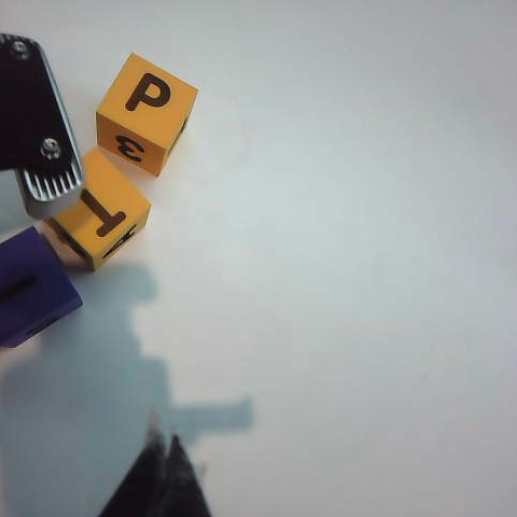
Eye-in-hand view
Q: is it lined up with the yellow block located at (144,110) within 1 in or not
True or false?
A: false
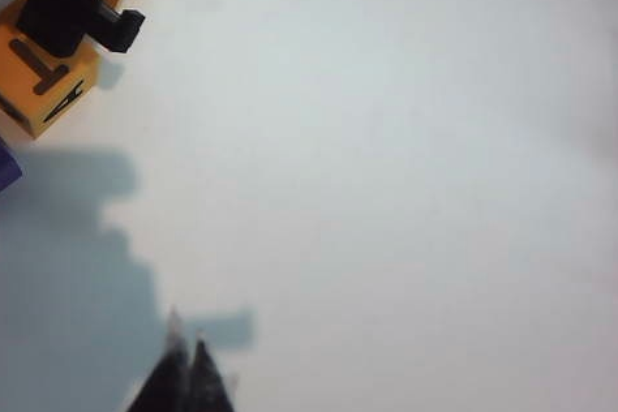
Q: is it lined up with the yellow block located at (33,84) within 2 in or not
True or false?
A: false
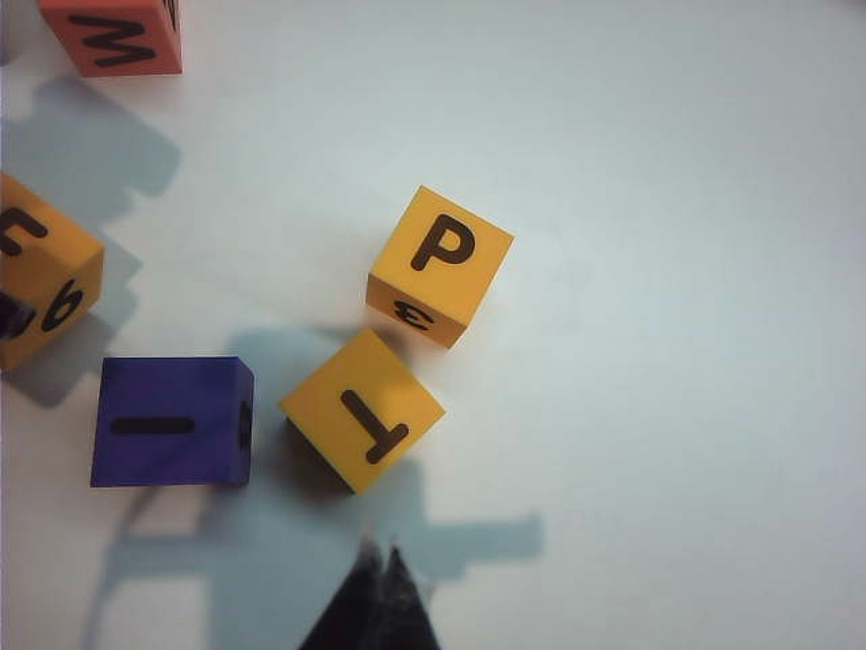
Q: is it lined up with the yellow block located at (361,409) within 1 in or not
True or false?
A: false
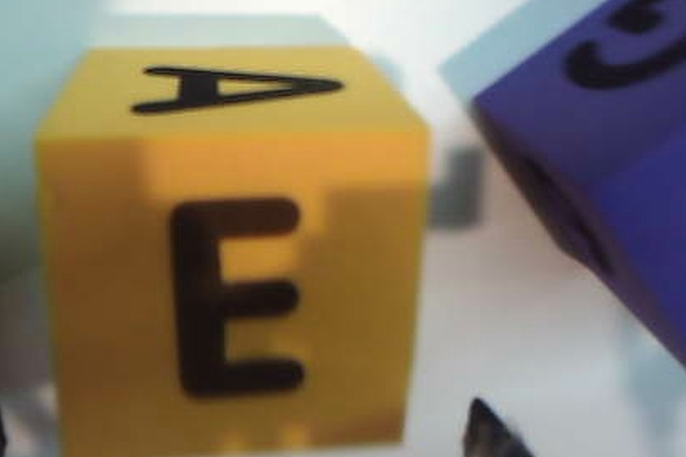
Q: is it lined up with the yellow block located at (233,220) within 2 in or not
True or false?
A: true
